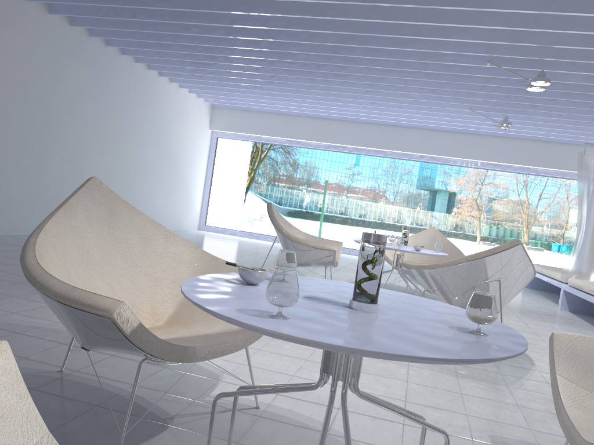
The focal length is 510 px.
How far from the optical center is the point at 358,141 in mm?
9427

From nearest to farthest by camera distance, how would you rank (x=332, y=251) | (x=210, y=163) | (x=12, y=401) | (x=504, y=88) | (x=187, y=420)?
1. (x=12, y=401)
2. (x=187, y=420)
3. (x=332, y=251)
4. (x=504, y=88)
5. (x=210, y=163)

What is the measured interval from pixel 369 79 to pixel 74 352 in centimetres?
531

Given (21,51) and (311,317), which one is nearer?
(311,317)

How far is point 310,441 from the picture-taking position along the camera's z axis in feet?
5.53

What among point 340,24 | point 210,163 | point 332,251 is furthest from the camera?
point 210,163

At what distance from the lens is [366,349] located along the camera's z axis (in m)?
0.88

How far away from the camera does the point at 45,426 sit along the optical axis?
0.79 meters

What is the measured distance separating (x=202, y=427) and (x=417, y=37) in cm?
413

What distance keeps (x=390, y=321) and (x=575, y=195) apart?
34.5 ft

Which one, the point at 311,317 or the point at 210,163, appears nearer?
the point at 311,317

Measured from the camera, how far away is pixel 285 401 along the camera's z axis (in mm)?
2001

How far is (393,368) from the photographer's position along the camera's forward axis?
2.65 metres

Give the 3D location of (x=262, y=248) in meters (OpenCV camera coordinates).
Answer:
(-0.55, 0.42, 8.27)

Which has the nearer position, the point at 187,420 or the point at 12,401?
the point at 12,401

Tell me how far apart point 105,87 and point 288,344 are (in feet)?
17.3

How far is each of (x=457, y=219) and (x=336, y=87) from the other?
187 inches

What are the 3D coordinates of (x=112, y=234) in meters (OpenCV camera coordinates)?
(-0.68, 0.04, 1.90)

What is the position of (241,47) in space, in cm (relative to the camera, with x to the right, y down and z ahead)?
(-64, -199, 586)

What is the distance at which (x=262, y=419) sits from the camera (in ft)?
5.93

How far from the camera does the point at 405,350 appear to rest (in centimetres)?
90

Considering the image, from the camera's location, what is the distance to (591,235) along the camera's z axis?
600cm

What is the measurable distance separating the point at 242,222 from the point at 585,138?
7.02 meters
